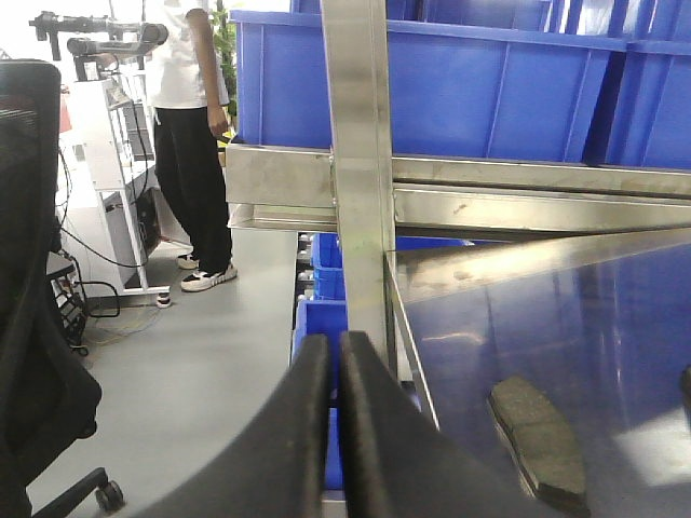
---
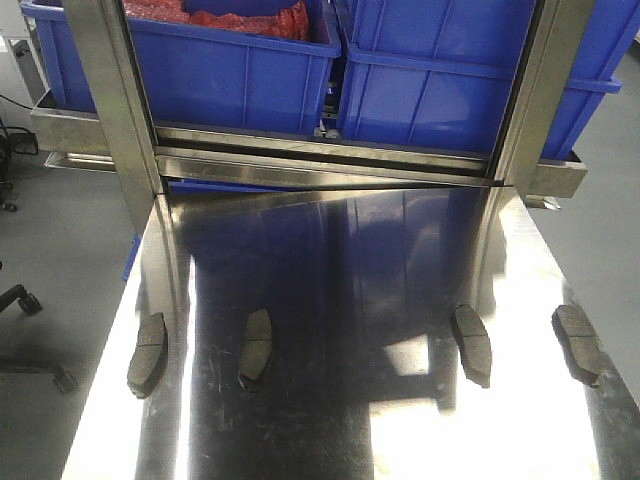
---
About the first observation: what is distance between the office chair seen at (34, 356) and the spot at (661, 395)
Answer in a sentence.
The 3D distance between the office chair seen at (34, 356) and the spot at (661, 395) comes to 87.5 centimeters.
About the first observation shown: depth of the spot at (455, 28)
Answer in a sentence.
The camera depth at the spot at (455, 28) is 64.0 centimeters.
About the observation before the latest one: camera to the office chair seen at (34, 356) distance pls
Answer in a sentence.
From the lens, the office chair seen at (34, 356) is about 87.0 centimeters away.
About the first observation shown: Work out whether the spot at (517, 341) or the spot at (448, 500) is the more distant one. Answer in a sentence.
Comparing the spot at (448, 500) and the spot at (517, 341), the more distant object is the spot at (517, 341).
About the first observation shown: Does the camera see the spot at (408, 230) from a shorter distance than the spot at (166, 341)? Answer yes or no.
yes
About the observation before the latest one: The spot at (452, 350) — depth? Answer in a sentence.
The distance from the camera to the spot at (452, 350) is 42.6 centimeters.
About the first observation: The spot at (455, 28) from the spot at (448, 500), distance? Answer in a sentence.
The distance from the spot at (455, 28) to the spot at (448, 500) is 65.6 centimeters.
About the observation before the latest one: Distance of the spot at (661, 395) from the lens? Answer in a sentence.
Along the camera's viewing axis, the spot at (661, 395) is 36.1 centimeters out.
